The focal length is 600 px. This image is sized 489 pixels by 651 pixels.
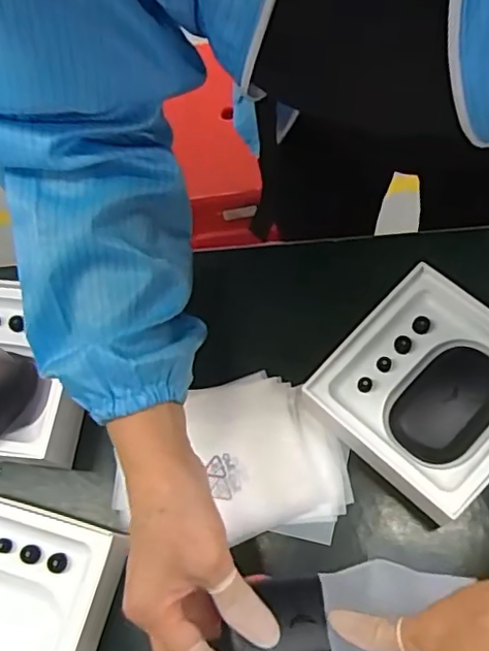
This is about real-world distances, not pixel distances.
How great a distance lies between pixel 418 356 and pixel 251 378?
0.130m

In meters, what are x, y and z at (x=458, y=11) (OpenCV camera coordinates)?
(0.075, -0.107, 0.218)

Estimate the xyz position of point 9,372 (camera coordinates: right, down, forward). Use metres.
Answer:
(-0.176, 0.039, 0.457)

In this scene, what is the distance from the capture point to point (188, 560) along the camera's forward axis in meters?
0.312

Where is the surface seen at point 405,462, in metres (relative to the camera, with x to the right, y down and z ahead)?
(0.110, 0.096, 0.396)

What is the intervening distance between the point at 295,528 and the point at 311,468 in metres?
0.044

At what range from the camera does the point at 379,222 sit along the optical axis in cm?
78.2

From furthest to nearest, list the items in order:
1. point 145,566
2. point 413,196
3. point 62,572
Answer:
point 413,196, point 62,572, point 145,566

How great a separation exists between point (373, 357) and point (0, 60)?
28.9 centimetres

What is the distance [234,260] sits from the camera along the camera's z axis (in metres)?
0.608

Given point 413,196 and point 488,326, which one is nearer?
point 488,326

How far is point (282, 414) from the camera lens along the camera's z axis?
0.456m

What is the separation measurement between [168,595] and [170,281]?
0.185m

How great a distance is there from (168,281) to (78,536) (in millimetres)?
186

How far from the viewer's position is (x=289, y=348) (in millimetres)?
611

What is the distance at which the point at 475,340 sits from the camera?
0.426 metres

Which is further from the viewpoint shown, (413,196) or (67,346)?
(413,196)

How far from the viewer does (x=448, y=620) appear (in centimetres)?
29.0

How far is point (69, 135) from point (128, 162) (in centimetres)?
3.8

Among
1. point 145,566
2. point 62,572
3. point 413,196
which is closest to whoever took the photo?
point 145,566

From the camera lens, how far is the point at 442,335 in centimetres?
43.3

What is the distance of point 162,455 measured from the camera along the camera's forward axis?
334mm
